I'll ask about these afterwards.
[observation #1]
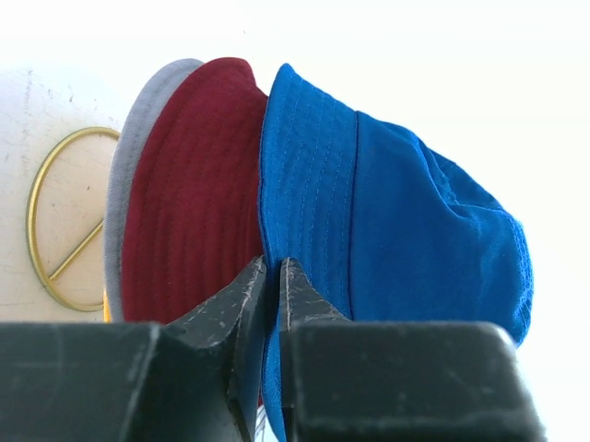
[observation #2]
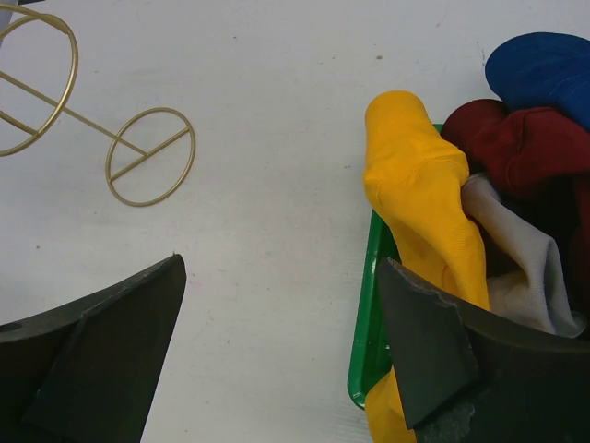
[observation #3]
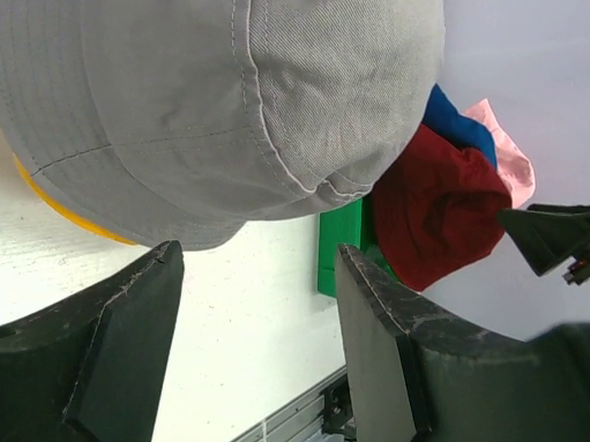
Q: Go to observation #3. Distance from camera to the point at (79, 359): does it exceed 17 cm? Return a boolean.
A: false
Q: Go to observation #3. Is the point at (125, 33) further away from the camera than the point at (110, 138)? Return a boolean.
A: false
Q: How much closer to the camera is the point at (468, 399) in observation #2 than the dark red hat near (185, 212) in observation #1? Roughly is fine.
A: 8 cm
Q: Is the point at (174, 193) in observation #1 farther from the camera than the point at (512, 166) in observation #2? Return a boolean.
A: false
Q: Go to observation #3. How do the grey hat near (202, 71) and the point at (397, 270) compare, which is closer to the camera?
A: the grey hat near (202, 71)
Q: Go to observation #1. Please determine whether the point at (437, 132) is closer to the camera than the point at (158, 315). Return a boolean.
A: false
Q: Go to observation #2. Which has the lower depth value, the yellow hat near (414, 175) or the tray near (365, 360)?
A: the yellow hat
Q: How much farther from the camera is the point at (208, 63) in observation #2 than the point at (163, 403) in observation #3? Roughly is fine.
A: 9 cm
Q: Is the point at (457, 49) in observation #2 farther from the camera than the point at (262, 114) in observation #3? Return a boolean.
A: true
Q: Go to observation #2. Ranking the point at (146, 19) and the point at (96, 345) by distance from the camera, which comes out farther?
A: the point at (146, 19)
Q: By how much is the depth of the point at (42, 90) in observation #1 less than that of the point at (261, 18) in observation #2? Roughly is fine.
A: 27 cm
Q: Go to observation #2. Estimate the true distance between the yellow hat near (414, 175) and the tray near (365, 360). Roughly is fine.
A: 16 cm
